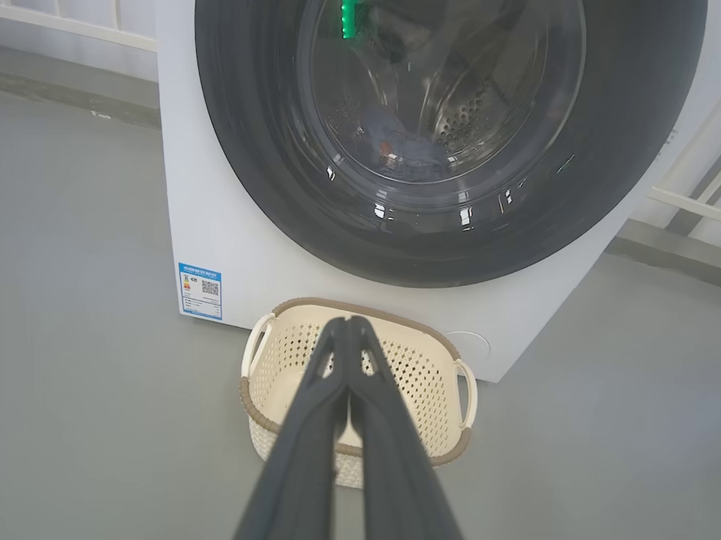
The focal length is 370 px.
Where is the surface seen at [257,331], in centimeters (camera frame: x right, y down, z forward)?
(-12.8, 7.8, 45.8)

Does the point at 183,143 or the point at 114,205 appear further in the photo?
the point at 114,205

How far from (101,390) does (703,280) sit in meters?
1.768

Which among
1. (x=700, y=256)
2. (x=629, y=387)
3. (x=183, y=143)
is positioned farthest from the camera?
(x=700, y=256)

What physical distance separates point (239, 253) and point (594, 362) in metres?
0.771

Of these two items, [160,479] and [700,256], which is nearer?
[160,479]

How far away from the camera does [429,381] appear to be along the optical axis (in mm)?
569

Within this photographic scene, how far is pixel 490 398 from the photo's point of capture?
64.6cm

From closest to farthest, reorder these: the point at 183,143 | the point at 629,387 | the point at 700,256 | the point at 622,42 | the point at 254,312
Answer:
the point at 622,42
the point at 183,143
the point at 254,312
the point at 629,387
the point at 700,256

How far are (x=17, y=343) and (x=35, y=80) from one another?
3.113 feet

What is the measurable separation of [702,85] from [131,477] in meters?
0.760

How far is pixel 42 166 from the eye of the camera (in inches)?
33.66

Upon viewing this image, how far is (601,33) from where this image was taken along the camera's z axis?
0.322 meters

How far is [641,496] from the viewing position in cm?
56.1

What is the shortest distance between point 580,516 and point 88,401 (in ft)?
2.294

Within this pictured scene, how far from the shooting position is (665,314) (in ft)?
3.441

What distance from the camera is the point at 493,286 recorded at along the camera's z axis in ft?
1.731

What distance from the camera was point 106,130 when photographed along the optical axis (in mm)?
1076

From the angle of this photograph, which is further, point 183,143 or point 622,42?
point 183,143

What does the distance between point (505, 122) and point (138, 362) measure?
1.977ft

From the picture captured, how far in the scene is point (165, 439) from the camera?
18.45 inches

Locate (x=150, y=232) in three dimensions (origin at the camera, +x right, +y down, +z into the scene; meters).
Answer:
(-0.450, -0.081, 0.773)

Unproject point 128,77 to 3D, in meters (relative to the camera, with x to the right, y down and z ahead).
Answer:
(-0.767, -0.638, 1.163)
